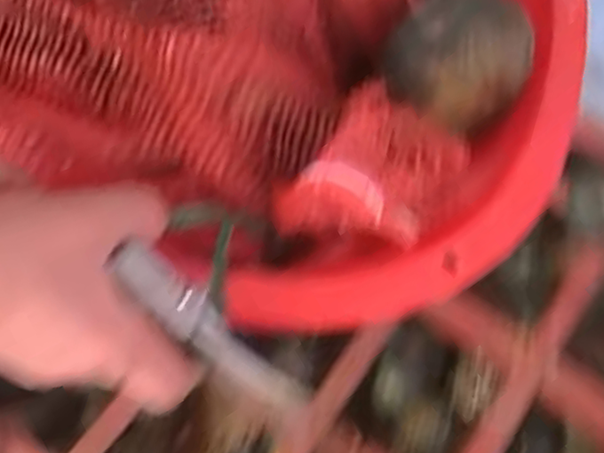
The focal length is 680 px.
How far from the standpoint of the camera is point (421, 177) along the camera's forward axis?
307mm

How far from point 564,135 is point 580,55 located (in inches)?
2.18

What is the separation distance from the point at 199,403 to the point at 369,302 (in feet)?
2.599

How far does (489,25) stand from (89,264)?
221 millimetres

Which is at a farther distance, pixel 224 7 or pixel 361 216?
pixel 224 7

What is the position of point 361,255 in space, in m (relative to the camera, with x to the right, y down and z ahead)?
(0.029, 0.014, 0.327)

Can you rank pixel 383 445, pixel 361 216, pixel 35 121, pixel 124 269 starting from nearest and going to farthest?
1. pixel 124 269
2. pixel 361 216
3. pixel 35 121
4. pixel 383 445

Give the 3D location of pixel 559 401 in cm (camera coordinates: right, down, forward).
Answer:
(39.5, 26.8, 102.6)

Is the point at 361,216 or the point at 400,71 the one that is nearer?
the point at 361,216

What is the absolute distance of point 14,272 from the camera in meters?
0.236

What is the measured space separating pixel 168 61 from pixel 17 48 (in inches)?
3.39

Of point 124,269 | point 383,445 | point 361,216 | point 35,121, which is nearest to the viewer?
point 124,269

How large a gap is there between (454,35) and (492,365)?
0.780 m

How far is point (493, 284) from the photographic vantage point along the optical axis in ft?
3.500

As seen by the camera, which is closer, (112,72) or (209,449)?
(112,72)

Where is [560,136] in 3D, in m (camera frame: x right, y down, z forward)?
(0.137, -0.048, 0.353)

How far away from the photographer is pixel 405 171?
30.2 centimetres

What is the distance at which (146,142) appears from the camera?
1.065ft

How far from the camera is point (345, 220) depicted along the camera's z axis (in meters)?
0.338

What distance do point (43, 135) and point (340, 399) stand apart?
739 mm

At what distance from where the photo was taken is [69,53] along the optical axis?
336 millimetres

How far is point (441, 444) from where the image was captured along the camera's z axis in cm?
97.6

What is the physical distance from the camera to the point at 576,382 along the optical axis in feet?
3.378
